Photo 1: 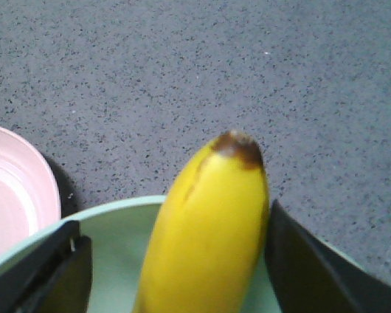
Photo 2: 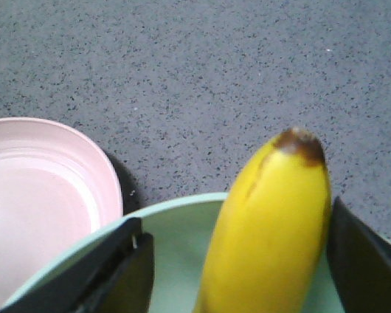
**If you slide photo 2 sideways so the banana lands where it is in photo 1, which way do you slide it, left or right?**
left

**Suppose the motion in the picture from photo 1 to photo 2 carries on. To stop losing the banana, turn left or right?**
right

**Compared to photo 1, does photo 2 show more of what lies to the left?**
yes

